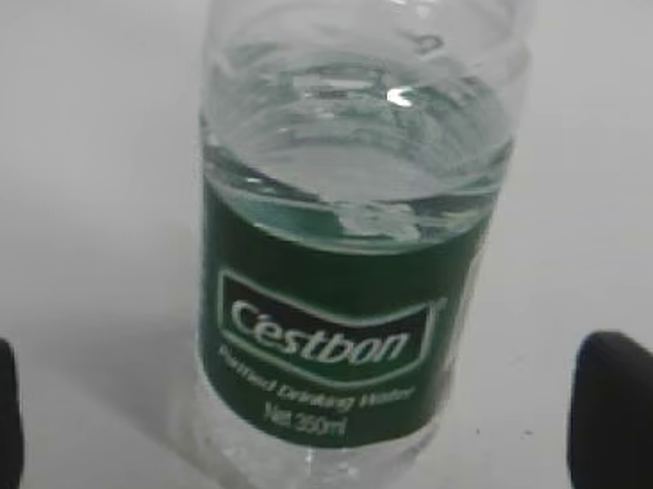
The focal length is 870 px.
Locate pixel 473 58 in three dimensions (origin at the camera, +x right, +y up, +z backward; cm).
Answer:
(6.1, 7.7, -36.2)

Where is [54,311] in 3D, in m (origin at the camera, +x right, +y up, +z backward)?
(-0.071, -0.017, -0.230)

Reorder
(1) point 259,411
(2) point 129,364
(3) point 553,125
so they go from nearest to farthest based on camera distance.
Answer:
(1) point 259,411 → (2) point 129,364 → (3) point 553,125

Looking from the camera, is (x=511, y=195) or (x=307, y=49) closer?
(x=511, y=195)

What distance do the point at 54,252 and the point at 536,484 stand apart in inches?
5.46

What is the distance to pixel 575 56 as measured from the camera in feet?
1.200

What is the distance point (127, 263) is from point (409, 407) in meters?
0.099

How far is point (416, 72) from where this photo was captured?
0.350m

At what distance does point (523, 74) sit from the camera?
35.2 centimetres

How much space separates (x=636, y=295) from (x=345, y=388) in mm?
121

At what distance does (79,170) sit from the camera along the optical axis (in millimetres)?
276

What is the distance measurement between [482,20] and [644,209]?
136 mm

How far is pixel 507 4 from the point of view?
15.85 inches

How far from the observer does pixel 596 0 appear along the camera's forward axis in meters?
0.408

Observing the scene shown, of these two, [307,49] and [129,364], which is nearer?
[129,364]

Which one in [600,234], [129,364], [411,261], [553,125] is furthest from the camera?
[553,125]

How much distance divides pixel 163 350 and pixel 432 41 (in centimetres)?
20.4

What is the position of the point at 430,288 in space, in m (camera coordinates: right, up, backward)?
(0.019, -0.008, -0.162)

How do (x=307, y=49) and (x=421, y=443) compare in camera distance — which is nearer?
(x=421, y=443)

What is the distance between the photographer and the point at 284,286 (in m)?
0.160

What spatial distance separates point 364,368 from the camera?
6.72 inches

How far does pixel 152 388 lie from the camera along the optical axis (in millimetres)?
215

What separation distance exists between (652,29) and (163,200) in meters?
0.242
